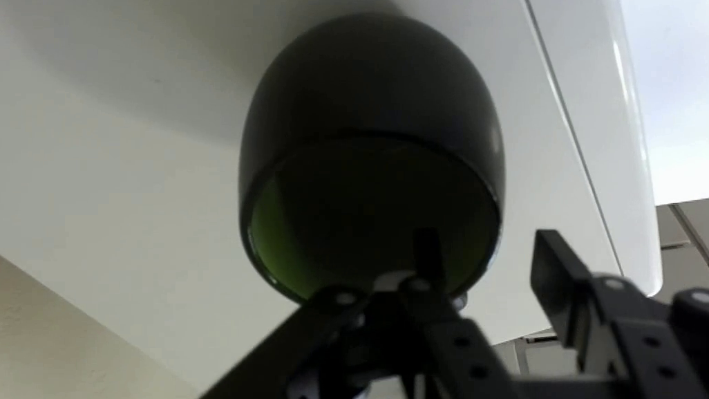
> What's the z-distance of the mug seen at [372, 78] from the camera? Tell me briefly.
The distance between the lens and the mug seen at [372, 78] is 16.0 centimetres.
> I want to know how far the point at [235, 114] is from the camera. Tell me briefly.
The distance from the camera to the point at [235, 114] is 26.8 centimetres.
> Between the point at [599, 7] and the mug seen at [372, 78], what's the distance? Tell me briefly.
distance from the point at [599, 7] to the mug seen at [372, 78] is roughly 13.6 centimetres
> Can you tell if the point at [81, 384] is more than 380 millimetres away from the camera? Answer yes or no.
yes
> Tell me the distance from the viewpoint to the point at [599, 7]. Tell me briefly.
From the viewpoint of this photo, the point at [599, 7] is 22.8 centimetres away.
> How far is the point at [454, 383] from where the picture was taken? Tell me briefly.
The camera is separated from the point at [454, 383] by 8.3 centimetres.
